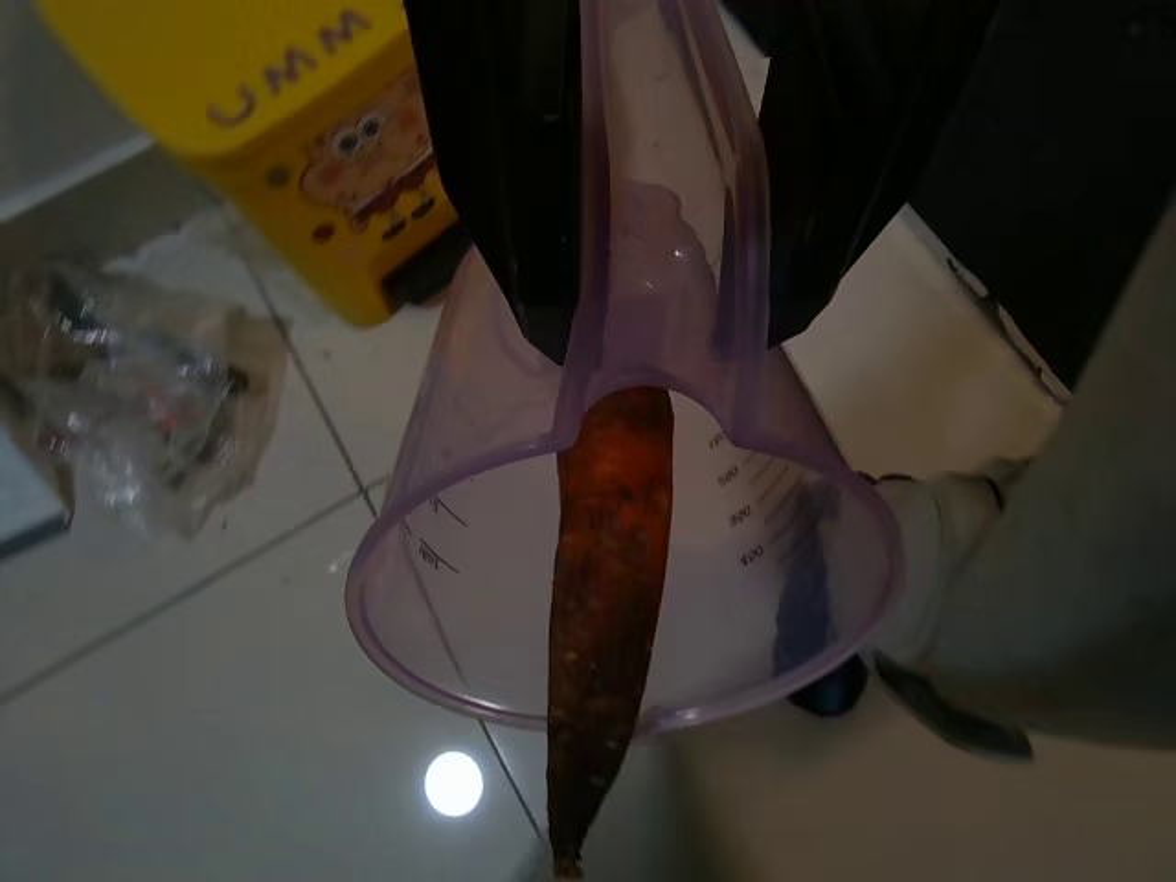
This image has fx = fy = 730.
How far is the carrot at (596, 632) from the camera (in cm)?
10.6
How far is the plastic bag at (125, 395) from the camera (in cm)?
59.8
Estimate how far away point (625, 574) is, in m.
0.106
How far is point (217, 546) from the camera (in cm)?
61.6
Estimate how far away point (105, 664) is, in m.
0.591
